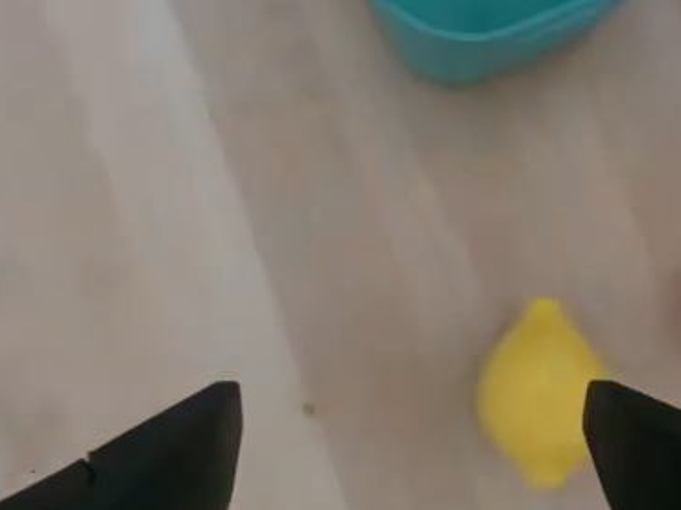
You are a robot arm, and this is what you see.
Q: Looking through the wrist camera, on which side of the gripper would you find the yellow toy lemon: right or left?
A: Right
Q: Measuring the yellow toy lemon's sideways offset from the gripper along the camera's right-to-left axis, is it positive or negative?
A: Negative
